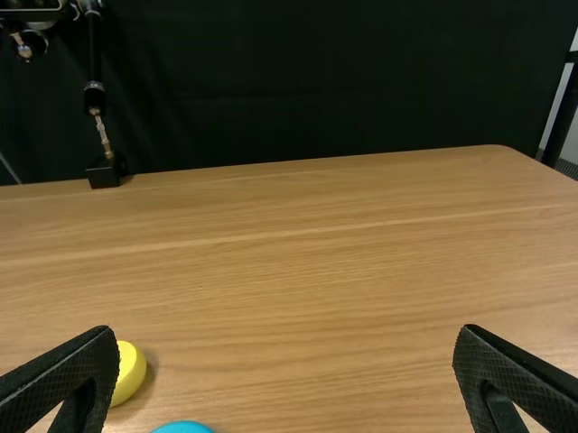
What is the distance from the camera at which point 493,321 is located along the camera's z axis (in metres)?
0.292

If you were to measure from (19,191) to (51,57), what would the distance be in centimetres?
23.7

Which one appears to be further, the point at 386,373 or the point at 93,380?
the point at 386,373

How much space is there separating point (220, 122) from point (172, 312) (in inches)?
18.19

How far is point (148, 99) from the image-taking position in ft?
2.156

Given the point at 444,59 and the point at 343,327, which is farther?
the point at 444,59

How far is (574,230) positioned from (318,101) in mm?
461

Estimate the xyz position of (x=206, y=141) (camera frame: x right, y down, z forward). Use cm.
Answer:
(-15.5, -15.5, 70.7)

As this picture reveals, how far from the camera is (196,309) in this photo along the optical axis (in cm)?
32.2

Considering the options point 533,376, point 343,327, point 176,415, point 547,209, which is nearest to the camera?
point 533,376

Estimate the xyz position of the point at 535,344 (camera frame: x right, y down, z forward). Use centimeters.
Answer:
(19.6, 9.9, 27.0)

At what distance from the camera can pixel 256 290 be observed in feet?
1.115

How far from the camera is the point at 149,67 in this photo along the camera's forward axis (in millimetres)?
629

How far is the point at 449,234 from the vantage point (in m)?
0.402

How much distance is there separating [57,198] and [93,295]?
0.275m

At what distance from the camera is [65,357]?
75 millimetres

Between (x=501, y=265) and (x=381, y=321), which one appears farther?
(x=501, y=265)

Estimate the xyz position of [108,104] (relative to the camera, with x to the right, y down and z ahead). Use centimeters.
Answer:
(-32.8, -21.5, 65.5)

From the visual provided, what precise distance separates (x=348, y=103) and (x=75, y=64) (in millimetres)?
499

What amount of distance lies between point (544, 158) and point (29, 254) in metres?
1.027

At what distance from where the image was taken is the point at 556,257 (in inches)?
14.13

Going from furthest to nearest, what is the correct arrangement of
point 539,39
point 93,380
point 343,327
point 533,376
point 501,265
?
point 539,39
point 501,265
point 343,327
point 93,380
point 533,376

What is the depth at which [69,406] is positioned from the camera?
83 mm
